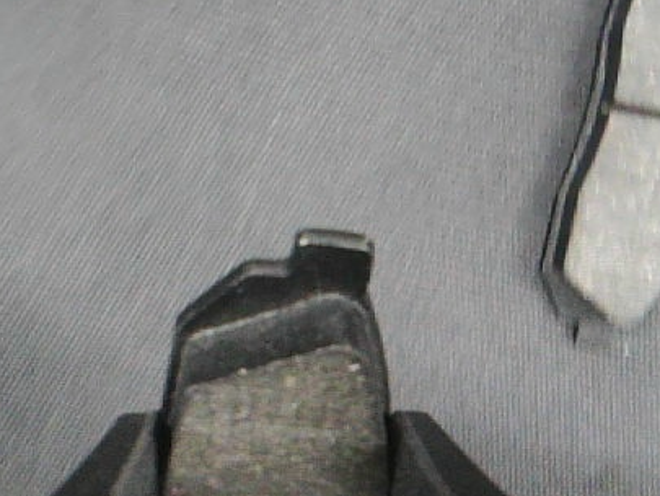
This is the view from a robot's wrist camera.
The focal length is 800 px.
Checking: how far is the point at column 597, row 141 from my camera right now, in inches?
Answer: About 8.7 in.
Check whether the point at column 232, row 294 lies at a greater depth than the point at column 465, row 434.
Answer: No.
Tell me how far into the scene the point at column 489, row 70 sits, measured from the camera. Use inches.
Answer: About 8.9 in.
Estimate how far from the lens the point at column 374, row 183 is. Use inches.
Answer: About 8.9 in.
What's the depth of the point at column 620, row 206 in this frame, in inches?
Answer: About 8.7 in.
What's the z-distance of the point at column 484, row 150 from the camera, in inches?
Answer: About 9.0 in.
